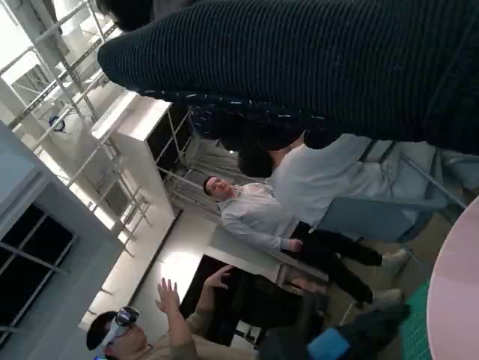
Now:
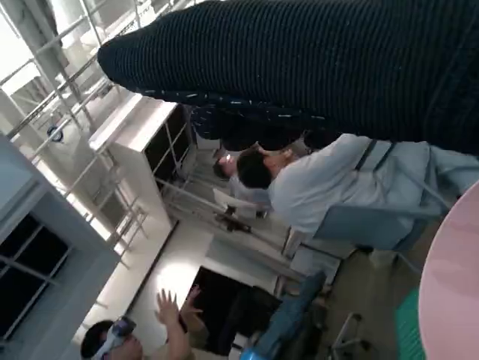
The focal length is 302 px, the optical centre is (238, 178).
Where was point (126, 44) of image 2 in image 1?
on the gripper
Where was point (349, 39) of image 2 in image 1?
on the gripper
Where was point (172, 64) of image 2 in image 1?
on the gripper
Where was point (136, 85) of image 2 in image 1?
on the gripper
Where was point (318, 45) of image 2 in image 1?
on the gripper
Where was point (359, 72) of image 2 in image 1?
on the gripper
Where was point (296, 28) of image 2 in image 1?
on the gripper
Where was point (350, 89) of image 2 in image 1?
on the gripper
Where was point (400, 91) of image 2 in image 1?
on the gripper
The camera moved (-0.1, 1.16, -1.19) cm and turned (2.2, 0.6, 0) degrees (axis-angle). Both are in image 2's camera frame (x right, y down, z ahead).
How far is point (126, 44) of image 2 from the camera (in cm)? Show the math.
Same point in image 1: it moves with the camera, so can't triangulate
Estimated depth ≈ 8.0 cm
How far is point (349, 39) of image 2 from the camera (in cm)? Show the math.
Same point in image 1: it moves with the camera, so can't triangulate
Estimated depth ≈ 5.9 cm
